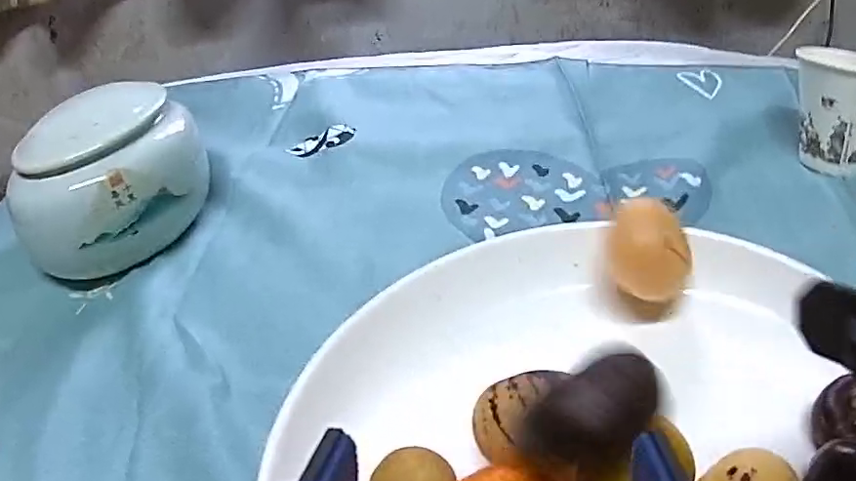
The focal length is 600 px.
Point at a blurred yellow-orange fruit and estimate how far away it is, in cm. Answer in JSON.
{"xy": [651, 260], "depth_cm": 24.6}
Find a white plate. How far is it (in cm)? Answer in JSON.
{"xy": [454, 331], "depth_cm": 24.9}
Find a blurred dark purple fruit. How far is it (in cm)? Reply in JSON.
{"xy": [595, 414], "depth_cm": 15.8}
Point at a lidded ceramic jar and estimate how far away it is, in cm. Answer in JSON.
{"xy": [107, 189], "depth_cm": 26.9}
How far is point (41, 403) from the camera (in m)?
0.22
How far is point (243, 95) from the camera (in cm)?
48.6
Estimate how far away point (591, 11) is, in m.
0.96
